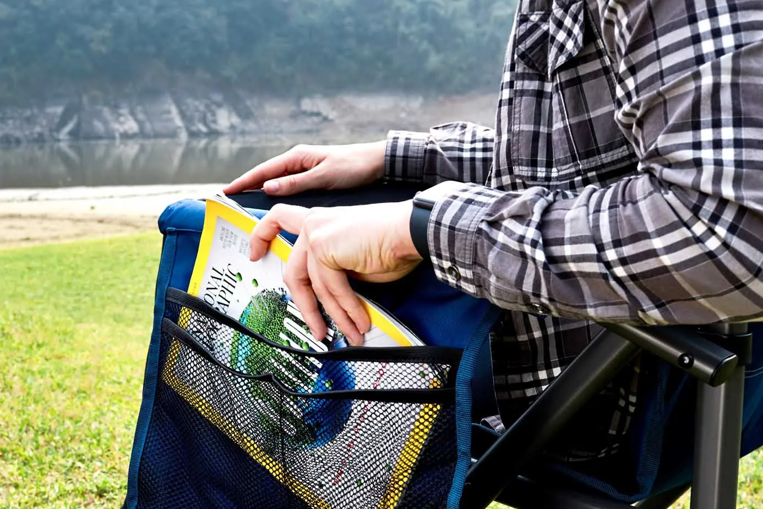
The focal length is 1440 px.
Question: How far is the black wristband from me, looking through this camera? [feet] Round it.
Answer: 4 feet

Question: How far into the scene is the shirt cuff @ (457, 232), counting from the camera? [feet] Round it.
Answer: 4 feet

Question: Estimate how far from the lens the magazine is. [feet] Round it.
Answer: 4 feet

